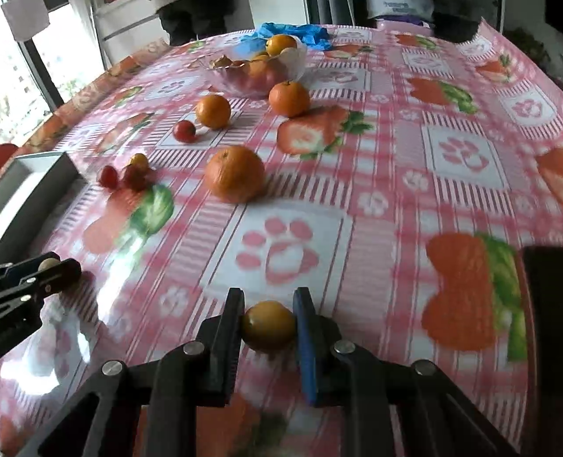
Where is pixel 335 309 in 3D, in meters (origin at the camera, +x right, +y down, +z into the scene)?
(0.027, 0.041, 0.131)

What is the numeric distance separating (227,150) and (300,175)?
0.055 m

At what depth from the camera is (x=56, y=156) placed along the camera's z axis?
0.800 ft

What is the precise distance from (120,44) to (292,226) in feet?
6.463

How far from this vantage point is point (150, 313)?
5.55 inches

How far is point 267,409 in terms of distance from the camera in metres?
0.104

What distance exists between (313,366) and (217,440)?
0.241 feet

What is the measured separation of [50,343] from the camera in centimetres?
13.0

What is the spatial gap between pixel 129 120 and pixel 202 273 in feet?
0.963

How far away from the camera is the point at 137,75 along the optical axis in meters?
0.479

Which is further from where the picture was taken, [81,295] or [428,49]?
[428,49]

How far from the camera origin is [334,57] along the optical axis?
1.108 feet

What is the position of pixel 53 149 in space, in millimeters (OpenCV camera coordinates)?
(-398, -140, 335)

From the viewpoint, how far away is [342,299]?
0.133 meters

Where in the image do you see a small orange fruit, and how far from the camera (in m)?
(268, 325), 0.101 m

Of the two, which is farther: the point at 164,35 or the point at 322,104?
the point at 164,35

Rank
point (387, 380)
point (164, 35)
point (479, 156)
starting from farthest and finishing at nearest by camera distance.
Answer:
point (164, 35) > point (479, 156) > point (387, 380)

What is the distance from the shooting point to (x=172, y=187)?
0.205m

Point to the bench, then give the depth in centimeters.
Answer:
[463, 104], 23.4 centimeters
